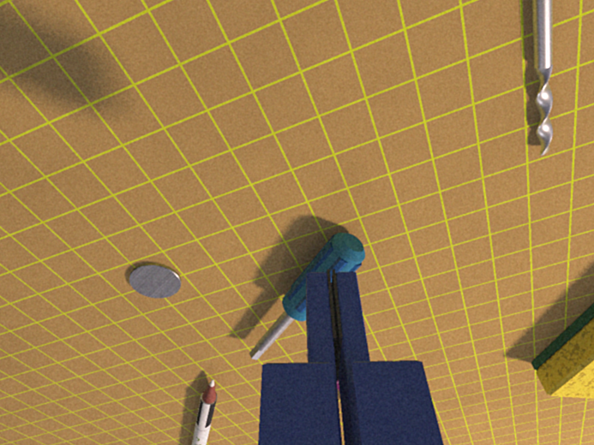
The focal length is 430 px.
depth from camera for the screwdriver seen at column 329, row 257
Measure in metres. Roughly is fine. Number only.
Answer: 0.19
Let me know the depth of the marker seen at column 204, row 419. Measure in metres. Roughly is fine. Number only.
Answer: 0.30
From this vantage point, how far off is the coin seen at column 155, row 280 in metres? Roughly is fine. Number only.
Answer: 0.22
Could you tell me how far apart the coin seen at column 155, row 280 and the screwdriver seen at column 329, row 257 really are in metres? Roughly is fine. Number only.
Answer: 0.09
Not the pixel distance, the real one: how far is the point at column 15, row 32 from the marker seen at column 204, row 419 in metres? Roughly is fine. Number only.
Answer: 0.26
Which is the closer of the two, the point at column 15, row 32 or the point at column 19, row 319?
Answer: point at column 15, row 32
